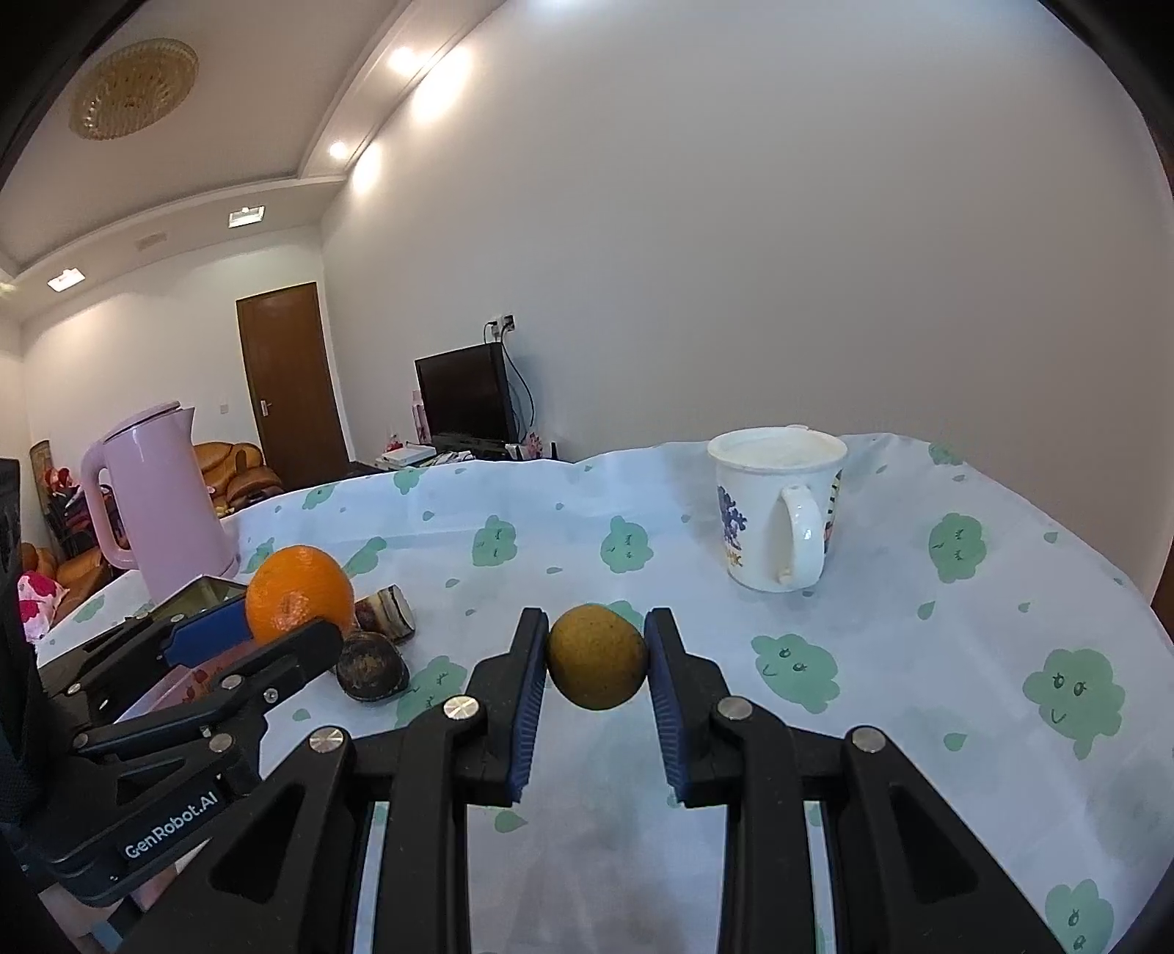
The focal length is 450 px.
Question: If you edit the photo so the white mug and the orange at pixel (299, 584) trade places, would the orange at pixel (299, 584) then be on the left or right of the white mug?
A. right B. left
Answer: A

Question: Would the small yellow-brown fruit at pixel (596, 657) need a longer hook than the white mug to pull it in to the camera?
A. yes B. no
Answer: B

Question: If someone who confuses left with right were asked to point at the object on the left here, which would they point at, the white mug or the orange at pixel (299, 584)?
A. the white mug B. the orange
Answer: A

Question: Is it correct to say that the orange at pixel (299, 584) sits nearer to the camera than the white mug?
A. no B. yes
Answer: B

